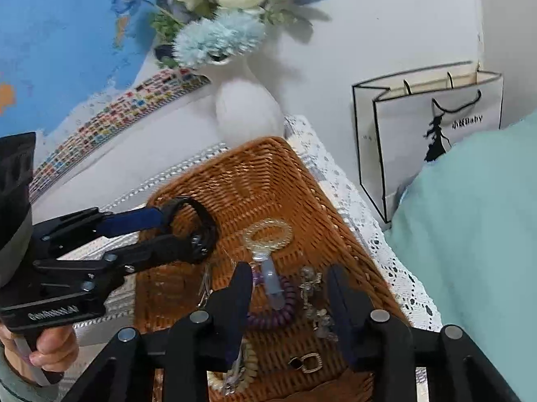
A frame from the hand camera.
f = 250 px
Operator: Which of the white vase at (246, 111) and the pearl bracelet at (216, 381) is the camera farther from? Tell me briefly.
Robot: It's the white vase.
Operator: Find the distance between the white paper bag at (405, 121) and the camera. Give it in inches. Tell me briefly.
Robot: Close to 14.3 inches.
